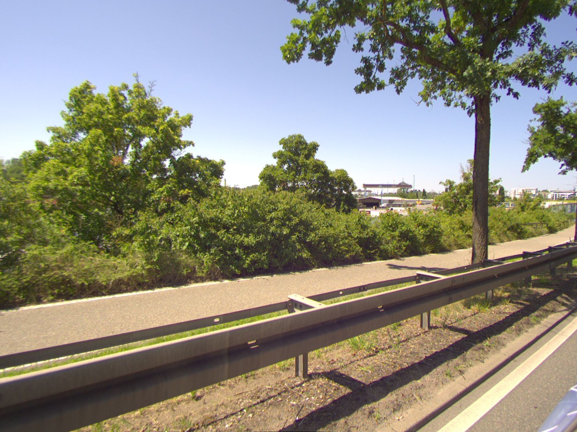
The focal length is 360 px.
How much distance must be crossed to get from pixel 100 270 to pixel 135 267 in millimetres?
487

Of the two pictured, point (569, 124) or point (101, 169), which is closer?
point (101, 169)

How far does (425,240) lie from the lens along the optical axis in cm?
1157

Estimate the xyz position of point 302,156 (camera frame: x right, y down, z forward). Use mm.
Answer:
(624, -2494, 15630)

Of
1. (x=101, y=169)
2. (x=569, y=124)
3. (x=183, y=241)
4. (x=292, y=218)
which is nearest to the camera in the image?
(x=183, y=241)

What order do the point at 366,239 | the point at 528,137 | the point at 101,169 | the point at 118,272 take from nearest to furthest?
the point at 118,272
the point at 101,169
the point at 366,239
the point at 528,137

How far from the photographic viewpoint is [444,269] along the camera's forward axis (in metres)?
8.38

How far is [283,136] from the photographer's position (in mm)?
17350

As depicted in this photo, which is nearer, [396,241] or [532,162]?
[396,241]

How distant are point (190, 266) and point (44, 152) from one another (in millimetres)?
4716

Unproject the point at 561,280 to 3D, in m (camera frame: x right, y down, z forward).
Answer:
(5.44, 1.25, 7.05)

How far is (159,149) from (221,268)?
3.11 metres

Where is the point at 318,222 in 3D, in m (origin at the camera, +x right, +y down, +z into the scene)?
(0.73, 0.15, 8.50)

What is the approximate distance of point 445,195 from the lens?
2327cm

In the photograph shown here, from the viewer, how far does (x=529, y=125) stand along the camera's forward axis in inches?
608

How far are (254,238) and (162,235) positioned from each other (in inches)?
69.8

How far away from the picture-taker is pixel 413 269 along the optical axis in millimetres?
8140

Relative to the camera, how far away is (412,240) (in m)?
11.2

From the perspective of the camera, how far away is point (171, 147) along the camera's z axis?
800cm

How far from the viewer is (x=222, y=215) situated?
7007mm

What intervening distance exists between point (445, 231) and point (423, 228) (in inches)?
71.8

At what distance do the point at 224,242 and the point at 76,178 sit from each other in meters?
3.31

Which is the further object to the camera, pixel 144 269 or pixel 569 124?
pixel 569 124
